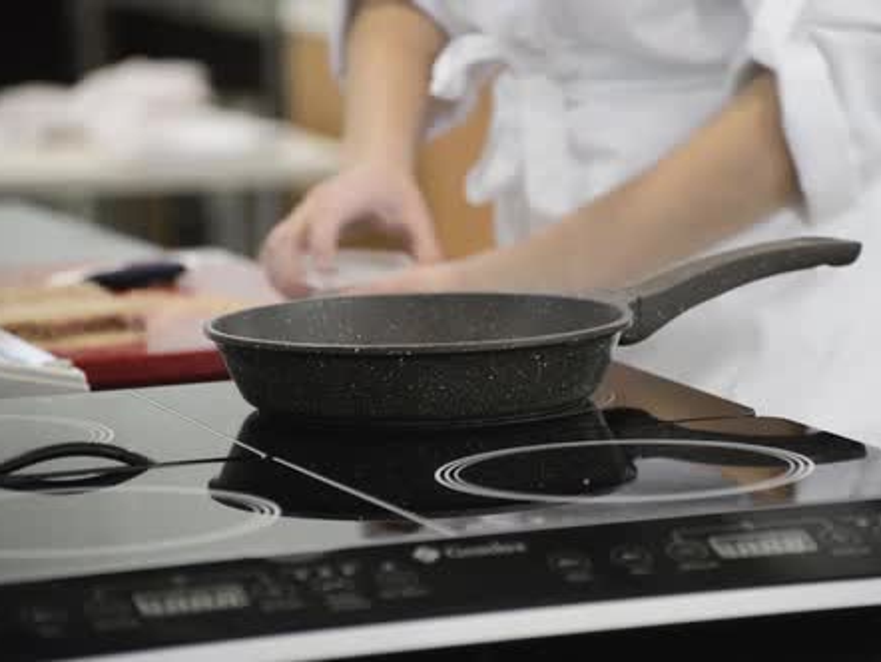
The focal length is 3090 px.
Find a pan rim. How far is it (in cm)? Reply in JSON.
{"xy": [427, 347], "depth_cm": 174.3}
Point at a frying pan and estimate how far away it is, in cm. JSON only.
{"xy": [469, 345], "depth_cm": 173.9}
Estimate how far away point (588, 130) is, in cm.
255.2
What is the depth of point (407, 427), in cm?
177.0
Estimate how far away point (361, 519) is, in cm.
158.2
